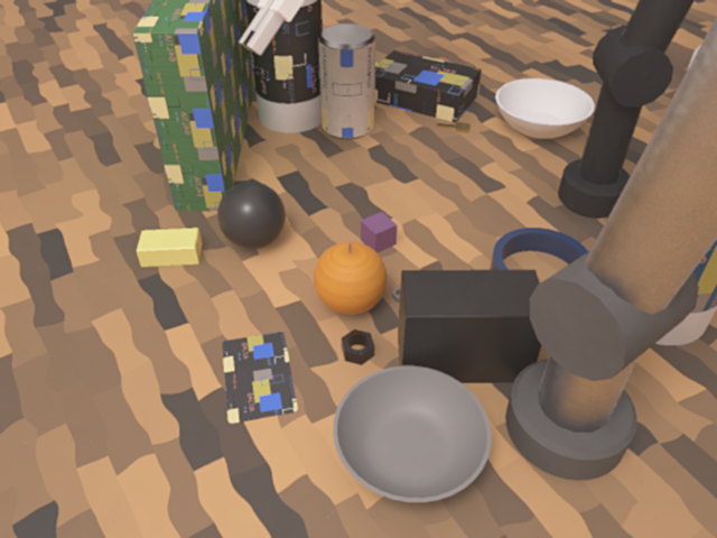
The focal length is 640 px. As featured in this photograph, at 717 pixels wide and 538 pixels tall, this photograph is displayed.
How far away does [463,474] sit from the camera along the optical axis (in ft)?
1.456

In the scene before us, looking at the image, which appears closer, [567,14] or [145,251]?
[145,251]

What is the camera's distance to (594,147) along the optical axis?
647 mm

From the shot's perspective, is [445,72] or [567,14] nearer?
[445,72]

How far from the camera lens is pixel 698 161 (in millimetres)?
287

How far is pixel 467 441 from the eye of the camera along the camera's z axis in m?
0.468

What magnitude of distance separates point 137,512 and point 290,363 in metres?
0.162

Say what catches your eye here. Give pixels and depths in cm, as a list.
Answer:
- ball [251,215]: 59.9 cm
- box [197,93]: 59.8 cm
- nut [357,340]: 54.8 cm
- can [347,80]: 74.2 cm

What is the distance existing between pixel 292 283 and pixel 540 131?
0.367m

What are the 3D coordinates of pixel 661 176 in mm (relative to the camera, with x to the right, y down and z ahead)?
(144, -44, 304)

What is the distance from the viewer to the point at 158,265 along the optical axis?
2.049ft

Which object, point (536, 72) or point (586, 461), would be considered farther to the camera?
point (536, 72)

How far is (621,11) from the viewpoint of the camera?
1108mm

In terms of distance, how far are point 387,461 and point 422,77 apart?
0.542 m

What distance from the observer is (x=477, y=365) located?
0.506 m

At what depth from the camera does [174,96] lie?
23.64 inches

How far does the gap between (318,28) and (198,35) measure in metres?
0.219

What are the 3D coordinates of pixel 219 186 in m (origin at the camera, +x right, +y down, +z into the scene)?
(-0.146, -0.086, 0.670)
